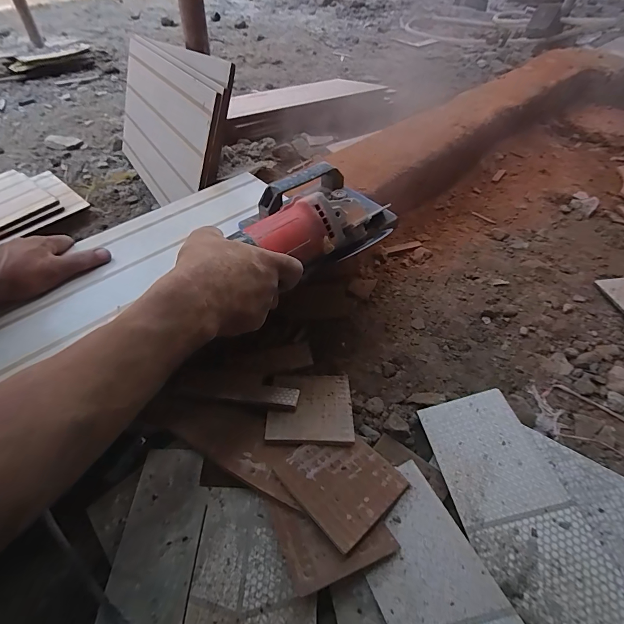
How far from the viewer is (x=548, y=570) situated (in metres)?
0.305

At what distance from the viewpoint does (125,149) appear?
89.5cm

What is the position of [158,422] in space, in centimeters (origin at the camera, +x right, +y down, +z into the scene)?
(-17.1, 12.3, 39.8)

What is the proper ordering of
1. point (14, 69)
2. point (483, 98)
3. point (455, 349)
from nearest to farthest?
point (455, 349), point (483, 98), point (14, 69)

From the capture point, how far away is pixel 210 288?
26.7 centimetres

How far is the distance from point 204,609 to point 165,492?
4.32 inches

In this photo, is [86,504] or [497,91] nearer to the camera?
[86,504]

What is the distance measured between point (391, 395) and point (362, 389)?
37 mm

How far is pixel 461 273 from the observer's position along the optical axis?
0.579m

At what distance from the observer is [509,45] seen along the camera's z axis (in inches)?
64.76

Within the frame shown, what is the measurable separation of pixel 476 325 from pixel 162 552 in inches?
18.12

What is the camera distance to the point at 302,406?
42.4 centimetres

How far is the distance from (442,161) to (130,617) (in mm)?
779

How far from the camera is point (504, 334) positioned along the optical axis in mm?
494

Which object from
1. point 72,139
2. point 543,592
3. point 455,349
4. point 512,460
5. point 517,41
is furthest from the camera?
point 517,41

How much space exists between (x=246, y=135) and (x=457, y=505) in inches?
33.18

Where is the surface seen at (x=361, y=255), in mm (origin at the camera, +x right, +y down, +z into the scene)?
(83, -95, 601)

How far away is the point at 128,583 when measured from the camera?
0.320 m

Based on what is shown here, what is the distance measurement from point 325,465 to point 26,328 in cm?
35.2

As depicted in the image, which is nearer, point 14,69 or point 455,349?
point 455,349

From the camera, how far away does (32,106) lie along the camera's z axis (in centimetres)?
110.9

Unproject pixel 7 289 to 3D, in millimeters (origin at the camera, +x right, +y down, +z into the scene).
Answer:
(-326, -24, 381)

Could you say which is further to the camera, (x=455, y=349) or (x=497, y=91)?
(x=497, y=91)
